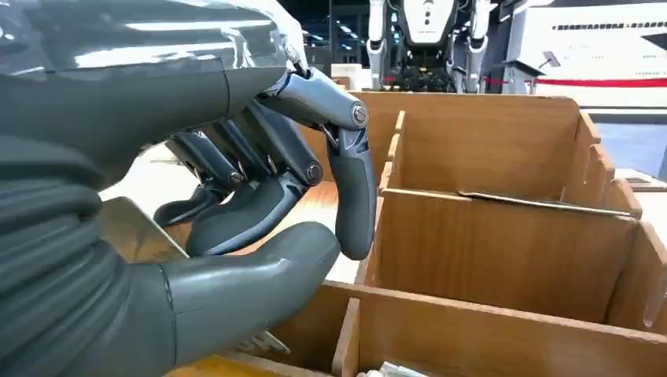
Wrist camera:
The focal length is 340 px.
The surface at column 428, row 63 appears at a camera distance of 1.98 m.
